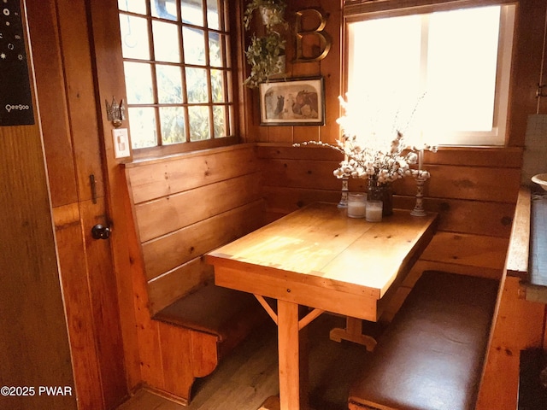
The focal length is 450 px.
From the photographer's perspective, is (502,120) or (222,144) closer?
(502,120)

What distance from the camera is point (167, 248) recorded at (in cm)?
227

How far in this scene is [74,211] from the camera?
1884 millimetres

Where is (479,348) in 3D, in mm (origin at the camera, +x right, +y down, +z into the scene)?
(781, 548, 1706)

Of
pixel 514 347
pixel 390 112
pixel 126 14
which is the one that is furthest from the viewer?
pixel 390 112

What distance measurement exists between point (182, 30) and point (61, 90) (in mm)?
884

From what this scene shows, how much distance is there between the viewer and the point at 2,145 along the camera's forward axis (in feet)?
2.50

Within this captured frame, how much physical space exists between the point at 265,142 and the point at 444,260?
1330 millimetres

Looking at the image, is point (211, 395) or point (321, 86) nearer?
point (211, 395)

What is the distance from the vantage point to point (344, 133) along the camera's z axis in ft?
7.89

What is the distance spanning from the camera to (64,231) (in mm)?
1847

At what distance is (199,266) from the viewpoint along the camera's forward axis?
8.14ft

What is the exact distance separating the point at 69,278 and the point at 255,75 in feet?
5.26

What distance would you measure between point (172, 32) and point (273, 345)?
185 centimetres

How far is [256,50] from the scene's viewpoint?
270cm

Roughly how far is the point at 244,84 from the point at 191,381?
5.81 ft

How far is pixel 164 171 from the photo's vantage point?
2.24m

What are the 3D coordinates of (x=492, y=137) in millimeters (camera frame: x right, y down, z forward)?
(1159, -359, 2373)

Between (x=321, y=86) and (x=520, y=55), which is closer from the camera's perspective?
(x=520, y=55)

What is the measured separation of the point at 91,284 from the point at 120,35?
111 centimetres

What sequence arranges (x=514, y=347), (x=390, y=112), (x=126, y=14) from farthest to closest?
(x=390, y=112)
(x=126, y=14)
(x=514, y=347)

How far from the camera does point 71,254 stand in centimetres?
188

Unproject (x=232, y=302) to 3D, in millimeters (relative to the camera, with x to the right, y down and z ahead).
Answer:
(-205, 484, 2221)
